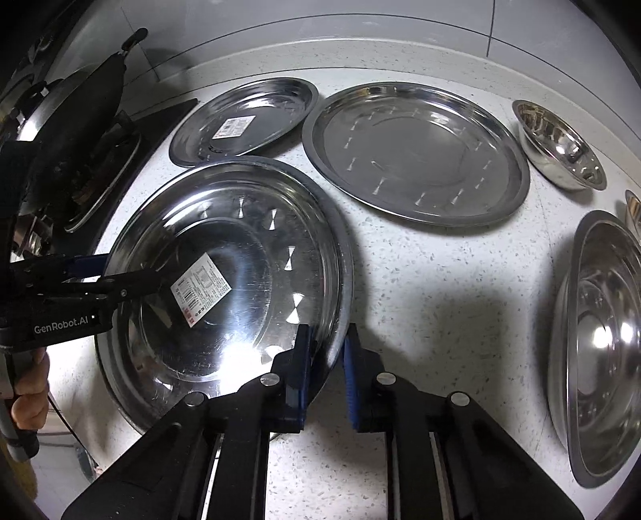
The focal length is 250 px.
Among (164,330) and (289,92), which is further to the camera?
(289,92)

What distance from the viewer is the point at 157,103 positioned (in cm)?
35.8

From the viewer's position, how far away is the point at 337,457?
9.8 centimetres

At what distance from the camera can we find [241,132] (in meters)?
0.221

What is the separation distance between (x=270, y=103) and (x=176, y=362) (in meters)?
0.283

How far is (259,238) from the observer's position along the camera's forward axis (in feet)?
0.508

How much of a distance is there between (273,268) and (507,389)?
0.158 metres

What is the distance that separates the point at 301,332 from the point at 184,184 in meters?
0.149

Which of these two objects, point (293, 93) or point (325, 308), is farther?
point (293, 93)

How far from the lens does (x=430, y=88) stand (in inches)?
7.64

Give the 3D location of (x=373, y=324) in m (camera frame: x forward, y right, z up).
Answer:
(0.125, 0.027, -0.029)

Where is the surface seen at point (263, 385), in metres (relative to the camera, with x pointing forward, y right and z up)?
(0.077, -0.020, -0.040)

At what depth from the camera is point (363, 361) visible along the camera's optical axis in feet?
0.302

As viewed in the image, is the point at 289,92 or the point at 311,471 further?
the point at 289,92

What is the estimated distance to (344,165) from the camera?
0.573 feet

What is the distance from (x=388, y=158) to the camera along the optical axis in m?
0.173

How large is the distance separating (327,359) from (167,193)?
6.82 inches
